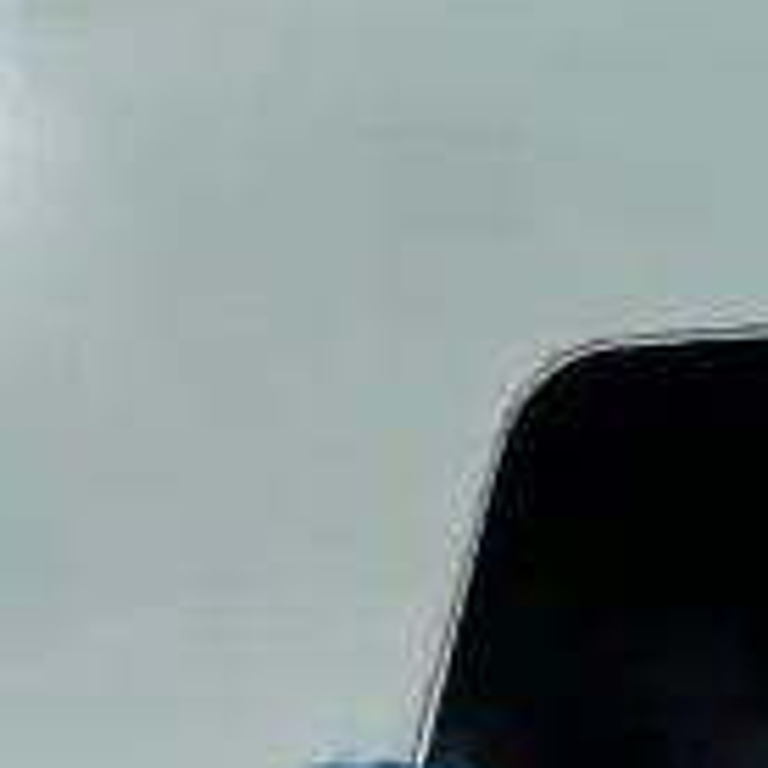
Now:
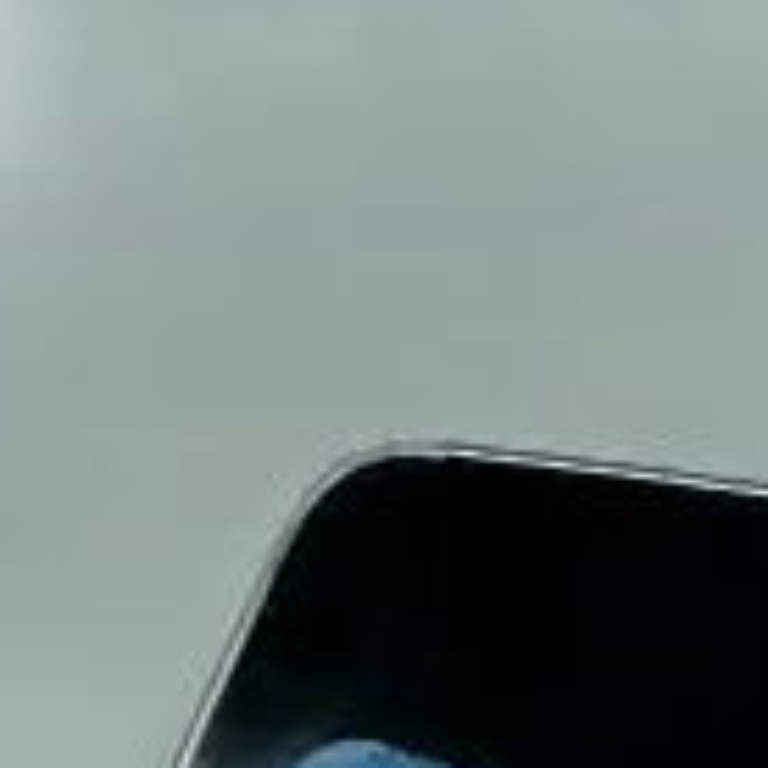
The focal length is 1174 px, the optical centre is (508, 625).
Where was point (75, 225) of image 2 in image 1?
[154, 232]
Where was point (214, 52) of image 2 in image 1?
[261, 46]
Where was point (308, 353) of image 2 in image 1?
[438, 305]
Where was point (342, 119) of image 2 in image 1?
[414, 82]
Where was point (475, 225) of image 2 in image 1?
[583, 154]
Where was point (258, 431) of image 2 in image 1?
[402, 389]
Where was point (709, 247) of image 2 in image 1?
out of view
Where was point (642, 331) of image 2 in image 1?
out of view
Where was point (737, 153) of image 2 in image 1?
out of view
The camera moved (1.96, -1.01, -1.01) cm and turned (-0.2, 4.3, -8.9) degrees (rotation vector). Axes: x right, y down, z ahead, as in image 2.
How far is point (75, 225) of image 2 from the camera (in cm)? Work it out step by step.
Match in image 1: (154, 232)
Lens distortion: too large to triangulate
Estimated depth ≈ 27.8 cm
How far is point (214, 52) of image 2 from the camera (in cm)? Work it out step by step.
Match in image 1: (261, 46)
Lens distortion: too large to triangulate
Estimated depth ≈ 30.8 cm
